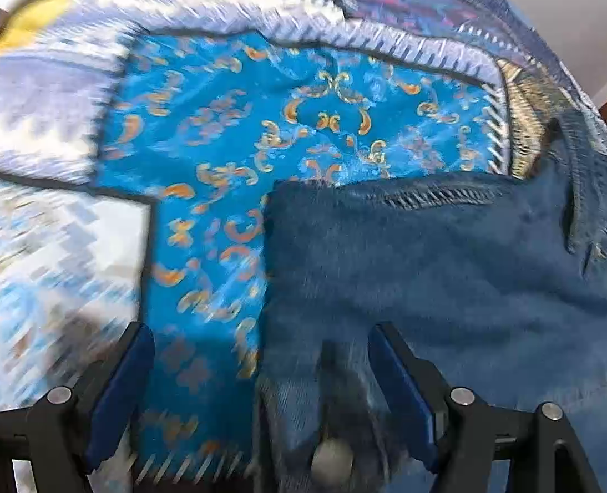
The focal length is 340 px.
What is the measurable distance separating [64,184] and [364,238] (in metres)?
0.153

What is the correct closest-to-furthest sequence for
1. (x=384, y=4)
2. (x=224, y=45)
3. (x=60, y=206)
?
(x=60, y=206) < (x=224, y=45) < (x=384, y=4)

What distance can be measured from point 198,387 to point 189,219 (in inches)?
3.42

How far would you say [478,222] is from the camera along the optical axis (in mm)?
186

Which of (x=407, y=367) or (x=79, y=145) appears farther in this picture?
(x=79, y=145)

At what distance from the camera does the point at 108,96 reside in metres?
0.147

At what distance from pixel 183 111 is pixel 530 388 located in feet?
0.838

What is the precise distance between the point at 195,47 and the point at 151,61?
0.094ft

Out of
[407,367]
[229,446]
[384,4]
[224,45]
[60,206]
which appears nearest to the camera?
[407,367]

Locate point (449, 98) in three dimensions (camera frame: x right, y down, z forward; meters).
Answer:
(0.105, -0.102, 0.209)

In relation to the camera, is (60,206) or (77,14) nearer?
(60,206)

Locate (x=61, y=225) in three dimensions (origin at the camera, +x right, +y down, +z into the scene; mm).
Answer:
(-110, -9, 127)

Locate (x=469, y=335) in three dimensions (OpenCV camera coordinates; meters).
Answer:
(0.091, 0.048, 0.166)

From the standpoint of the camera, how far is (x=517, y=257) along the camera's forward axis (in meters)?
0.187

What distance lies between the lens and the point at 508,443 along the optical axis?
63mm

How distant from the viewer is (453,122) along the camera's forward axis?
21.0 centimetres

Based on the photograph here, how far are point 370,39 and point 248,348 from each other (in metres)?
0.212

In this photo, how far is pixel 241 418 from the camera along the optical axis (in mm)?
162

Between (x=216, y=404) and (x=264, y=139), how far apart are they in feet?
0.483

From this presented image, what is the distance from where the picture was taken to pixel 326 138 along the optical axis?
0.199 metres

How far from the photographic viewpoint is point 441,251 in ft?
0.580

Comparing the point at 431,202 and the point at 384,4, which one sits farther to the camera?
the point at 384,4

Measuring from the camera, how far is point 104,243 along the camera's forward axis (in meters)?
0.139
